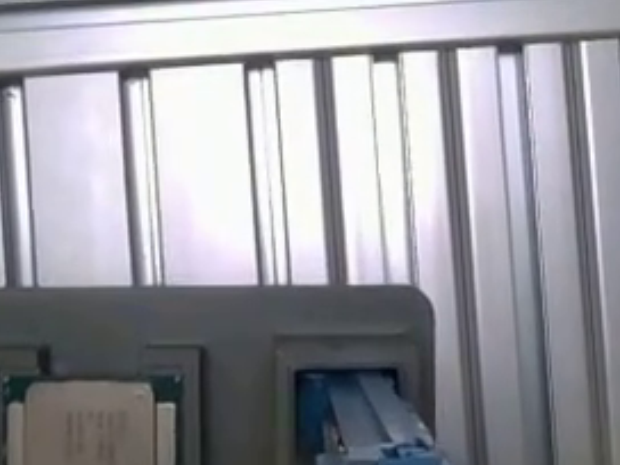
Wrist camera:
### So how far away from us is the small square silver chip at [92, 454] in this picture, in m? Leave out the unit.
0.256

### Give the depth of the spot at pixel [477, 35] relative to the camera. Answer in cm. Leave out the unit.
28.1

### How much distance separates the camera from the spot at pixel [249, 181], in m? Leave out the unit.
0.281

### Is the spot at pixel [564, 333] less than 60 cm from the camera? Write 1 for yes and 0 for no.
1

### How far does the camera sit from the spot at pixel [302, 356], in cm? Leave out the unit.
24.2

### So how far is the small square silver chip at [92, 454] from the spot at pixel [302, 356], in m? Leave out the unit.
0.067

